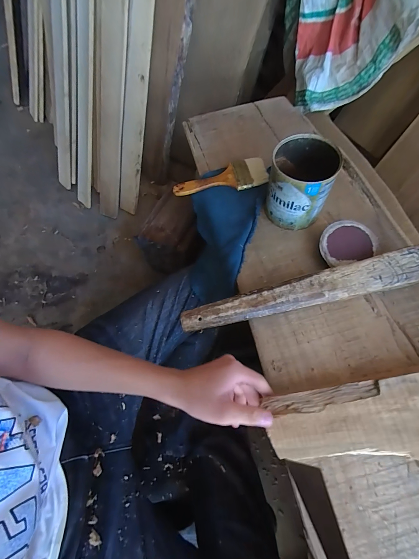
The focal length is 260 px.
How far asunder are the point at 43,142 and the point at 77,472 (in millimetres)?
1315

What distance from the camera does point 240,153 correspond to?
0.577 metres

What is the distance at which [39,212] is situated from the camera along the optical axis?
0.971 metres

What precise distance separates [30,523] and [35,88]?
1.755 meters

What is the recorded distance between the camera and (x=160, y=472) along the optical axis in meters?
0.516

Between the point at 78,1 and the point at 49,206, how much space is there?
640 mm

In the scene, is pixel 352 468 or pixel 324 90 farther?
pixel 324 90

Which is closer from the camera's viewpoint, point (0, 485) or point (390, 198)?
point (0, 485)

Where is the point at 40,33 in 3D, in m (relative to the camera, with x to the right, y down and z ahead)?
(-0.751, -1.093, 1.145)

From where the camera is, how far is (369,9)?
1.882 ft

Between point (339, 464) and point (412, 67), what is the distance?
0.850 meters

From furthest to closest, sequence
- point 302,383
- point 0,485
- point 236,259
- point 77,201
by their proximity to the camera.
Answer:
point 77,201 > point 236,259 > point 302,383 > point 0,485

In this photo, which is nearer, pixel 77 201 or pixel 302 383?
pixel 302 383

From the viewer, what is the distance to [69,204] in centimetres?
97.5

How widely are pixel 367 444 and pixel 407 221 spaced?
43.5 centimetres

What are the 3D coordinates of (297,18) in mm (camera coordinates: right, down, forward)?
(226, -674, 666)

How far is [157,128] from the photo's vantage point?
85.9cm

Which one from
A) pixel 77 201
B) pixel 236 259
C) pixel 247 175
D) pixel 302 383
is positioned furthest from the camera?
pixel 77 201

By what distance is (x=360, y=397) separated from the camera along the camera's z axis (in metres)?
0.310

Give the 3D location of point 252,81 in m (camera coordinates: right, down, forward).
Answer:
(0.153, -0.698, 0.909)

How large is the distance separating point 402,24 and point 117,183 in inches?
31.99

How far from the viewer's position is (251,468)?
50.7 centimetres

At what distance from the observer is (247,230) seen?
45.2 cm
